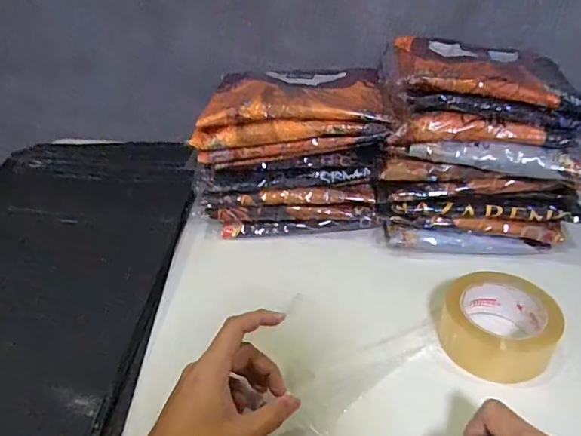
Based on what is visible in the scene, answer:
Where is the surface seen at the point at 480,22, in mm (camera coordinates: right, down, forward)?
(273, -281, 684)

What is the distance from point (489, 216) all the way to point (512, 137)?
0.10 m

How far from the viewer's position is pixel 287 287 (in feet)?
1.99

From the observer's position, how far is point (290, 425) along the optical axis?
427 millimetres

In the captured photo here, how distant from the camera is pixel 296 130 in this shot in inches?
22.60

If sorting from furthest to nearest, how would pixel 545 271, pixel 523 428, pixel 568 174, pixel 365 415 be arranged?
1. pixel 545 271
2. pixel 568 174
3. pixel 365 415
4. pixel 523 428

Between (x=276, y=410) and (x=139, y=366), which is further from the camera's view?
(x=139, y=366)

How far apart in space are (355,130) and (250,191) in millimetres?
159

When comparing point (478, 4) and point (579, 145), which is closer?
point (579, 145)

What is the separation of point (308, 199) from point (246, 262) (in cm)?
11.6

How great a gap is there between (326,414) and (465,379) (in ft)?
0.47

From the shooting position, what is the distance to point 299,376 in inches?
18.49

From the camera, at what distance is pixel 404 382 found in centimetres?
46.7

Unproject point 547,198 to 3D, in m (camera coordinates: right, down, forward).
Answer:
(0.318, -0.024, 0.590)

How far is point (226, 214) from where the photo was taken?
0.64 metres

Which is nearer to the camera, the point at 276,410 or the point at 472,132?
the point at 276,410

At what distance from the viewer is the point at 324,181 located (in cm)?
62.0

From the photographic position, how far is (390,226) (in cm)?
62.7

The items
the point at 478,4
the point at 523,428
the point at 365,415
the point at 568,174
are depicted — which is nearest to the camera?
the point at 523,428

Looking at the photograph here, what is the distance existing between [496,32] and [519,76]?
165 millimetres

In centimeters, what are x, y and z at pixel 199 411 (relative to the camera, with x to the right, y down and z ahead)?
(-6.8, 14.6, 35.9)

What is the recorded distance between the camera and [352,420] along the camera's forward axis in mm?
436

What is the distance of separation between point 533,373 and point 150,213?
581 mm
